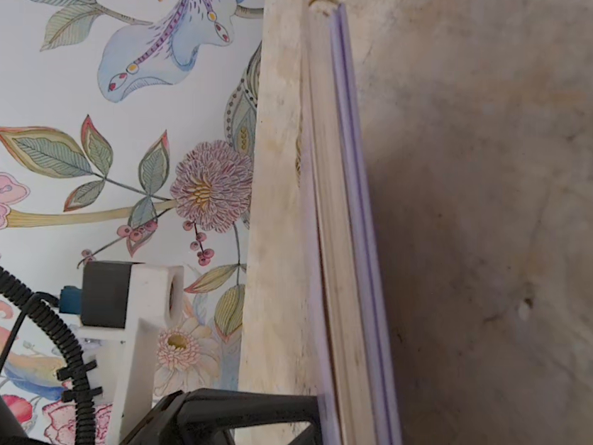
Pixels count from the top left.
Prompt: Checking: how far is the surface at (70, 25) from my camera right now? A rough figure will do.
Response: Depth: 39 centimeters.

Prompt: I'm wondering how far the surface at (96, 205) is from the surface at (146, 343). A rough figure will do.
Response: It's about 26 centimeters.

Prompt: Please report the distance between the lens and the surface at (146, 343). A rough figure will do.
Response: Estimated at 23 centimeters.

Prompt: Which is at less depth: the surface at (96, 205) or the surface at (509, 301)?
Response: Looks like the surface at (509, 301).

